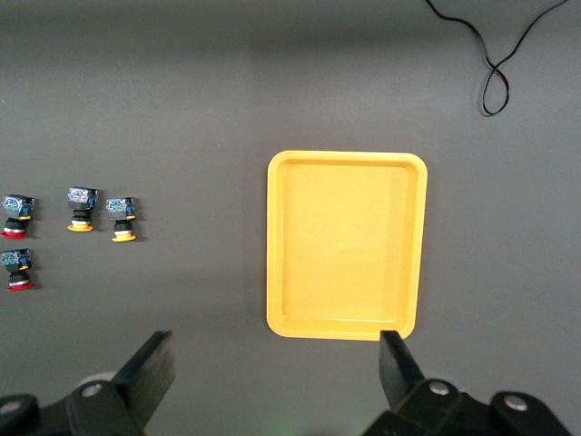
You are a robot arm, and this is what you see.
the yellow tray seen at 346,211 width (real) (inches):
10.4
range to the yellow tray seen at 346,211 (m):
0.621
